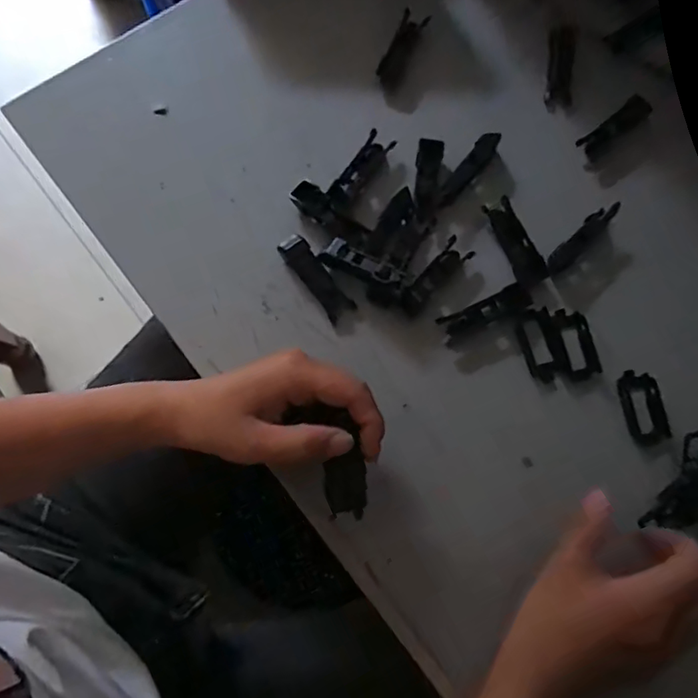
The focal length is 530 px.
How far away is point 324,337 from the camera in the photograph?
36.5 centimetres

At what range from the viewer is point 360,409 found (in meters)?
0.289

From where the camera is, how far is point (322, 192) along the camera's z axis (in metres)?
0.380

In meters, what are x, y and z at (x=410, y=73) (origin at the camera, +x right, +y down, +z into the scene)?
(0.047, -0.209, 0.403)

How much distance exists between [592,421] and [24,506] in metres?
0.434

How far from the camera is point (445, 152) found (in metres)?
0.390

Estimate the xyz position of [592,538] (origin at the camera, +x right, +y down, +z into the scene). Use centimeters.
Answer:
(13.9, 10.9, 30.4)

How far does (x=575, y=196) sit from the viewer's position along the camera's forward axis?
1.283 feet

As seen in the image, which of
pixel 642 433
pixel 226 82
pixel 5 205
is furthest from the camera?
pixel 5 205

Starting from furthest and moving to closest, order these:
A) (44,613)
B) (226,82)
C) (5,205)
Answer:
(5,205) > (226,82) > (44,613)

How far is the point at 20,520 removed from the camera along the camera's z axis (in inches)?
16.53

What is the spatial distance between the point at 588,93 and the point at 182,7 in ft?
1.053

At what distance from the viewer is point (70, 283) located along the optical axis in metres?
1.128

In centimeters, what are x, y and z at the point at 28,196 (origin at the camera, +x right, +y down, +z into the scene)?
(-65.0, -30.9, 107.8)

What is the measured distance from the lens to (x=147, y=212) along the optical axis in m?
0.382

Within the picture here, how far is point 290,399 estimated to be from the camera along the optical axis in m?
0.283

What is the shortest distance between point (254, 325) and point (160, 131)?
0.168 meters

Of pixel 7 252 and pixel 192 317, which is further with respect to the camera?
pixel 7 252

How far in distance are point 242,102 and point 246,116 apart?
1.1 centimetres

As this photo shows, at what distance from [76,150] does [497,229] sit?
0.316 meters

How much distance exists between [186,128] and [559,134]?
0.282 meters

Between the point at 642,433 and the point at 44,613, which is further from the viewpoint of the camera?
the point at 642,433
